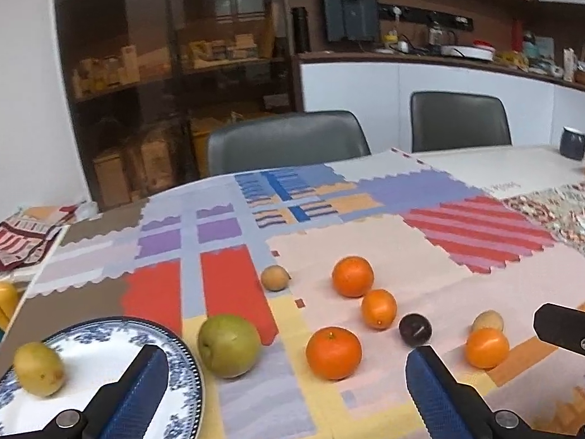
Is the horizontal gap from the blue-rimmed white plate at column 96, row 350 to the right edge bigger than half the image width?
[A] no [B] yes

B

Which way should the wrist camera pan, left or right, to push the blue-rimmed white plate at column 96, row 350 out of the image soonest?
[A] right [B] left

A

